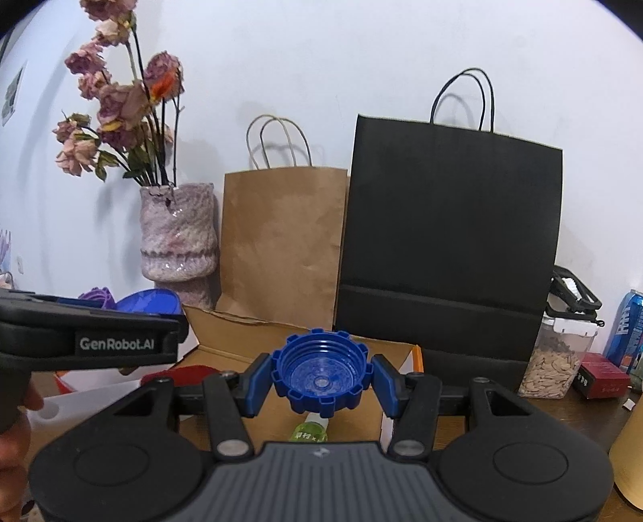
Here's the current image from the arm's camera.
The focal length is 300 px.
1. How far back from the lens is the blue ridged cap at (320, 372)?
14.1 centimetres
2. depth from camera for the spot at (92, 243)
62.1 centimetres
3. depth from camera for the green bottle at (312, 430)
24.5 centimetres
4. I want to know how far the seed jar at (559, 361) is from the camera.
29.6 centimetres
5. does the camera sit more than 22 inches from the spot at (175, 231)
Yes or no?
No
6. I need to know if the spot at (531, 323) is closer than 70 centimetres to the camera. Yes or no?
Yes
